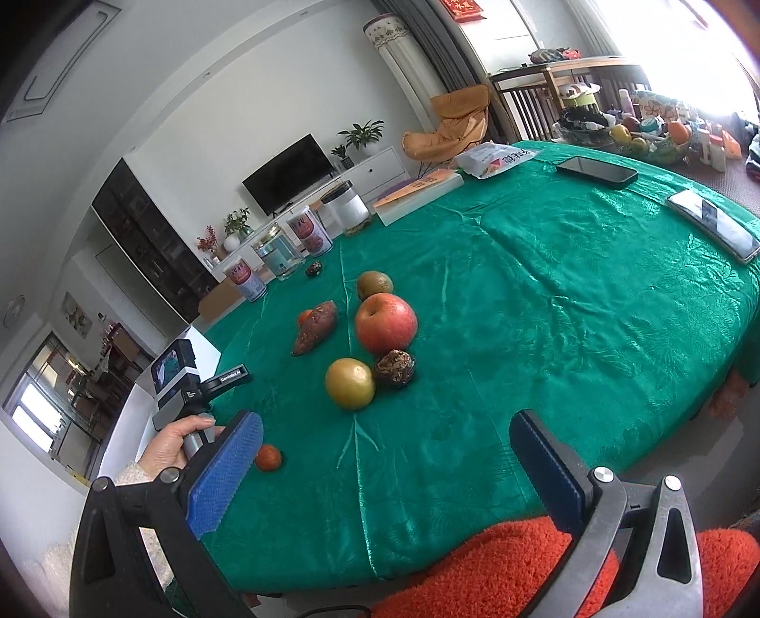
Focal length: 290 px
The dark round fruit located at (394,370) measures 1.5 inches across.
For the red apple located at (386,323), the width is 2.5 inches.
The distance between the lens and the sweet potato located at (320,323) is 15.8 inches.
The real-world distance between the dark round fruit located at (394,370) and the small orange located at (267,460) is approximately 6.7 inches.
